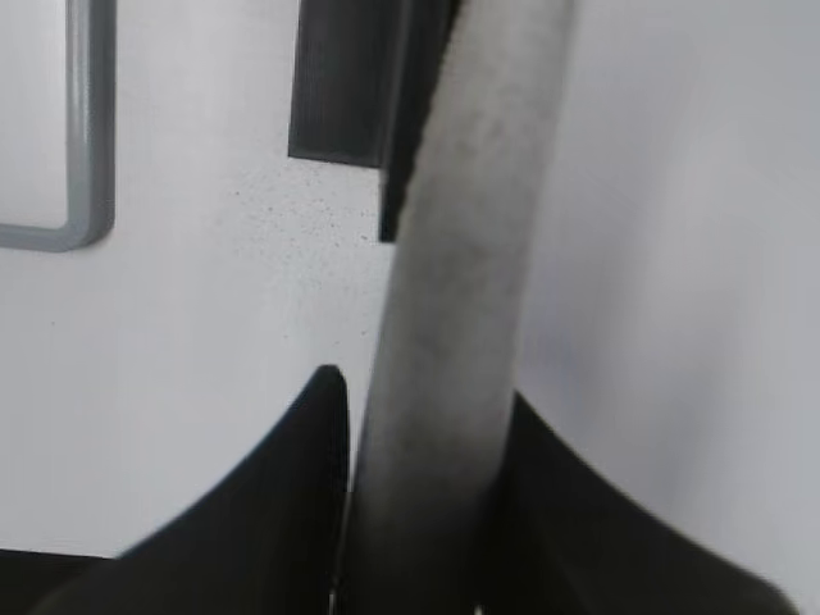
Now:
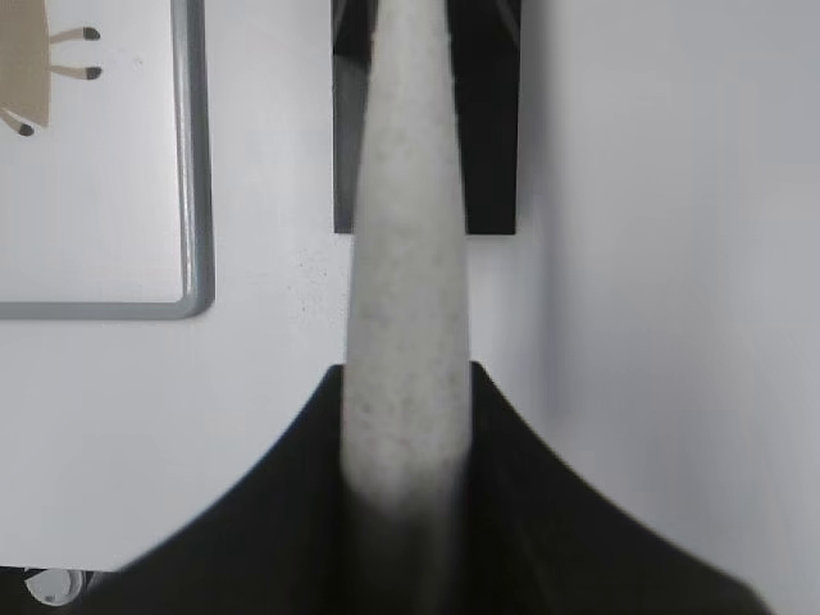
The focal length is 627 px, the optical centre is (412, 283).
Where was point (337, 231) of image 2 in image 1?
[291, 155]
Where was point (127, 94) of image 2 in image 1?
out of view
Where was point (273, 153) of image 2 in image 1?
[208, 30]
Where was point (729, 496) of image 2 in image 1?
[708, 505]
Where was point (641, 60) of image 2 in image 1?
out of view
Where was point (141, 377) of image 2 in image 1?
[8, 317]
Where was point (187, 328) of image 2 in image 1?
[74, 260]
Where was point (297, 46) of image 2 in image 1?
out of view
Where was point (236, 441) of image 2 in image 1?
[137, 406]
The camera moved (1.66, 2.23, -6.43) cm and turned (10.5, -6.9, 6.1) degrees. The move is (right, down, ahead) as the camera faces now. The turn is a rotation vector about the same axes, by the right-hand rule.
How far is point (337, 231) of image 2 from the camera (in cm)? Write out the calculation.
Match in image 1: (291, 155)
Lens distortion: small
Corrected for the turn = (291, 155) rotated by (-10.5, 6.9, -6.1) degrees = (363, 282)
Shift in y = 282 - 231 = 51 px
Pixels from centre = 282 - 283 = -1 px
Depth = (focal length * move down - pixels from centre * move ahead) / shift = (627 * 2.23 - (-1) * (-6.43)) / 51 = (1398.21 - 6.43) / 51 = 1391.78 / 51 = 27.3 cm
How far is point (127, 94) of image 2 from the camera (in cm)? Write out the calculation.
Match in image 1: out of view, so can't triangulate
Depth by eye: about 26.7 cm
